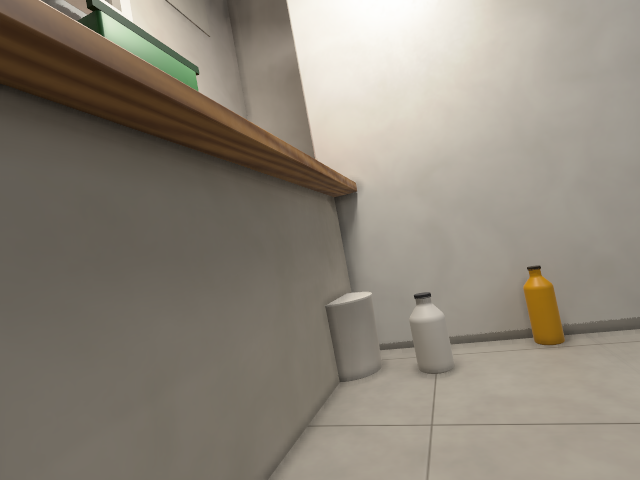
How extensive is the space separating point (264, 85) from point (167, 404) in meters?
2.572

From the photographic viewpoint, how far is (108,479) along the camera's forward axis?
1.677ft

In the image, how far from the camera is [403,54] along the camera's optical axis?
5.711ft

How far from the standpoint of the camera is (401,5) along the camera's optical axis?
1742 millimetres

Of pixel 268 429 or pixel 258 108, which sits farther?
pixel 258 108

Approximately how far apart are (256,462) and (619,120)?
1.823 metres

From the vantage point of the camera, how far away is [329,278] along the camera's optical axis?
156.4 centimetres

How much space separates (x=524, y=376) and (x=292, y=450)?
0.802m

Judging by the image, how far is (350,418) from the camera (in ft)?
3.645

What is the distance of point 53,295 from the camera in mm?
488

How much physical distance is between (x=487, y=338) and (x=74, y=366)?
5.291 feet

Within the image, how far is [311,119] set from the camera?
191.0 cm

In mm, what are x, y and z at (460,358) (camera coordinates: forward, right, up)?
(1468, 585, -493)

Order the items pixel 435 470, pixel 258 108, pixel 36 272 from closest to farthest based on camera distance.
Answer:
pixel 36 272 → pixel 435 470 → pixel 258 108

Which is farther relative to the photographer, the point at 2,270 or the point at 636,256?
the point at 636,256

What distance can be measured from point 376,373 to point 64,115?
53.00 inches

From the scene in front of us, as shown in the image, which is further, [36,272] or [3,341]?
[36,272]

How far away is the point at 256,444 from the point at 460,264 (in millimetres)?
1211

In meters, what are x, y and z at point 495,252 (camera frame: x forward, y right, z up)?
(1.610, 0.802, -0.057)

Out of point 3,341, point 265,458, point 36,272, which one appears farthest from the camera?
point 265,458

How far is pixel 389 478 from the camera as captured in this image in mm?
790

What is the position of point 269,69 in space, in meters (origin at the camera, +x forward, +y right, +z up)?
(2.708, -0.388, 1.309)

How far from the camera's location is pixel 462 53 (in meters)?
1.649
